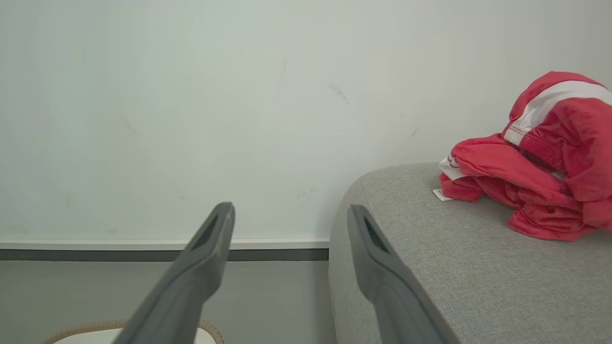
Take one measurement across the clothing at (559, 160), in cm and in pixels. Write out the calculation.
Real size ≈ 17.1 cm
Opposite edges: (528, 236), (594, 80)
Size in pixels = √((594 − 528)² + (236 − 80)²) = 169 px
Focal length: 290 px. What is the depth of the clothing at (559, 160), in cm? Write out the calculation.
Distance from the camera = focal length × real size / size in pixels = 290 × 17.1 / 169 = 29.3 cm
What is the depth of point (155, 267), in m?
0.76
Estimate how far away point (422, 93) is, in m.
0.55
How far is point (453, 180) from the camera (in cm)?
36.0
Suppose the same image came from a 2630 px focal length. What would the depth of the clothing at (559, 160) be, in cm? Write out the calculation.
Distance from the camera = focal length × real size / size in pixels = 2630 × 17.1 / 169 = 266.1 cm
